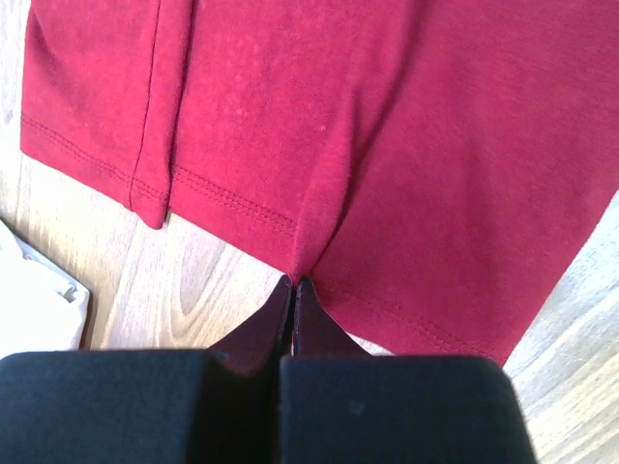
distance the surface at <270, 52> to the surface at <318, 341> (millimetres): 127
lens-to-surface at <372, 226> distance (millimetres): 160
the surface at <45, 270> depth (from camera) (millimetres): 264
